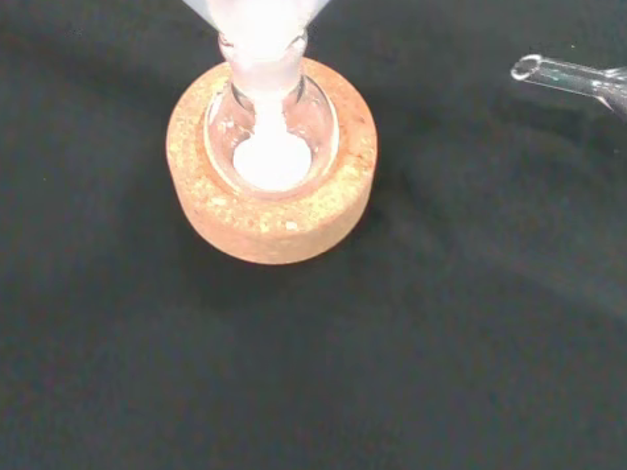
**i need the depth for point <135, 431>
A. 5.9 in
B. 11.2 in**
B

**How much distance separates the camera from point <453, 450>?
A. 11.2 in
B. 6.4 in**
A

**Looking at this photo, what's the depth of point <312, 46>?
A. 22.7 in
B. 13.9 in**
B

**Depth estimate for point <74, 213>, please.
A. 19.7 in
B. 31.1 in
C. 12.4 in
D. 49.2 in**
C

